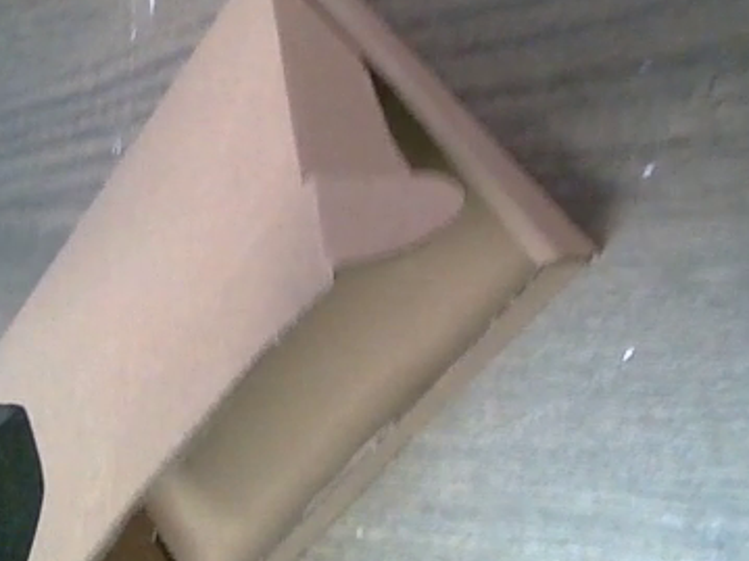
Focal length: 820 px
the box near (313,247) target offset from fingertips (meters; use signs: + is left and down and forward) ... (0.02, 0.00, 0.04)
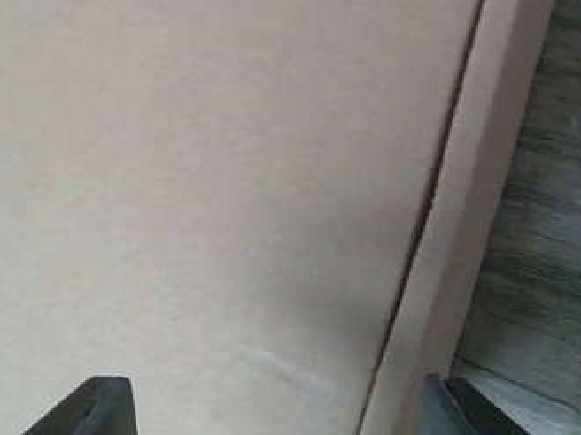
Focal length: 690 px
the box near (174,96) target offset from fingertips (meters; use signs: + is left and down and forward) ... (0.02, -0.03, 0.06)
